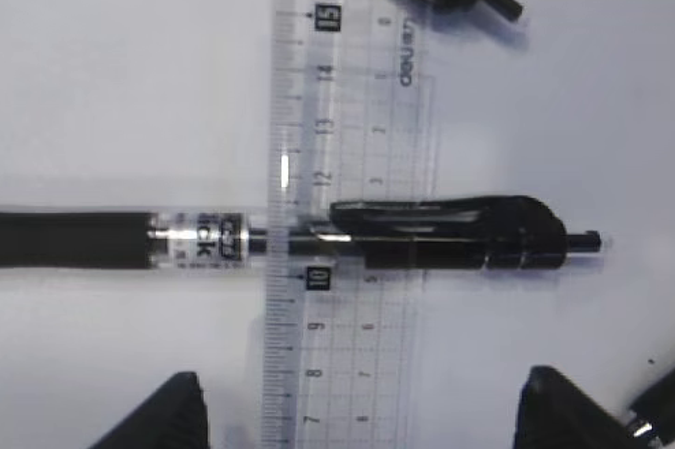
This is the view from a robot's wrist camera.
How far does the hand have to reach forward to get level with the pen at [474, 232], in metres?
Around 0.024 metres.
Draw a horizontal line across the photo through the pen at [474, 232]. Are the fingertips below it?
Yes.
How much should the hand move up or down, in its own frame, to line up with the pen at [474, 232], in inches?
Up: 0.8 inches.
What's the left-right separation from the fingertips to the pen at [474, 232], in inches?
Right: 0.9 inches.
